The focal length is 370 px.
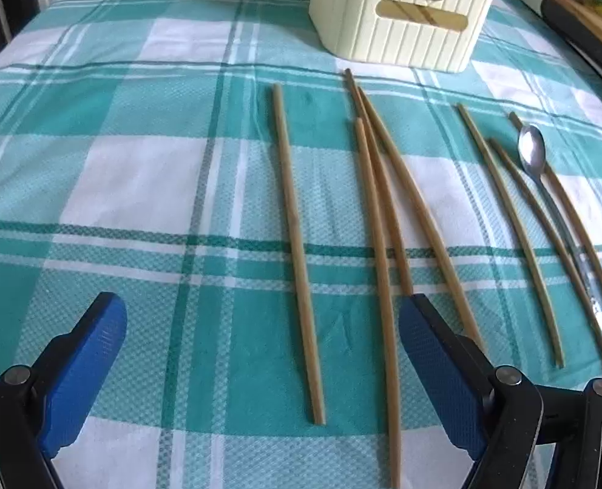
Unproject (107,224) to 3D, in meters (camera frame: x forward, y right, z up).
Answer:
(0.186, -0.106, 0.009)

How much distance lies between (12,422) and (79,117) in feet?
0.791

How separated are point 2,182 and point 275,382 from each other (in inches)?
8.22

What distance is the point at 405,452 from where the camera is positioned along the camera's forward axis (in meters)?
0.147

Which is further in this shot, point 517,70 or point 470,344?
point 517,70

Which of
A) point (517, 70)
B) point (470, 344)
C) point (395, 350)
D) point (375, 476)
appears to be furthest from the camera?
point (517, 70)

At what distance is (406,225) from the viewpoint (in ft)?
0.717

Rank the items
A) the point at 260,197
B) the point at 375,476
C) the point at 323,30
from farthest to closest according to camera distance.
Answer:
the point at 323,30 → the point at 260,197 → the point at 375,476

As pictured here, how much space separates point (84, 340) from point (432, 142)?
0.260 meters

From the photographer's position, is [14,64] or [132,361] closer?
[132,361]

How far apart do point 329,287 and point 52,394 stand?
14.3 centimetres

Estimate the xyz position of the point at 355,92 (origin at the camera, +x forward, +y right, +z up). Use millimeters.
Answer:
(281, 46, 120)

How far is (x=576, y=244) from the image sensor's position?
235 mm

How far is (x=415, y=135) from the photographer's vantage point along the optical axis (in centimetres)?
26.6

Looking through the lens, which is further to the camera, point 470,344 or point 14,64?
point 14,64

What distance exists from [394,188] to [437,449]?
156mm

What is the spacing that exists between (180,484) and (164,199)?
0.492 feet

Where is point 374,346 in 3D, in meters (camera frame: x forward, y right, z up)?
(0.175, 0.036, -0.050)

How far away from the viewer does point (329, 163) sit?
0.777ft

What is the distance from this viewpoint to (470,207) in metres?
0.233

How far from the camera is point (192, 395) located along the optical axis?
0.149 meters

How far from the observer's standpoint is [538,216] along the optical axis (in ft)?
0.797

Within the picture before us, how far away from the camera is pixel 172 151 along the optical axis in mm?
221
